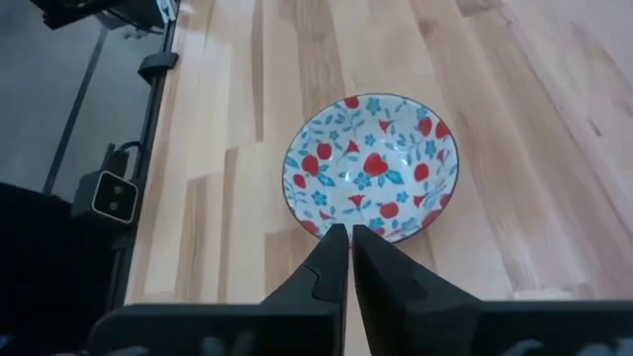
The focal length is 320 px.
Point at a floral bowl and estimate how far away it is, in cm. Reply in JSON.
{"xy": [372, 162], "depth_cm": 26.9}
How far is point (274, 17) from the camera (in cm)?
41.6
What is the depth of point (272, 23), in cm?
41.2
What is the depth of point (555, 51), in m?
0.28
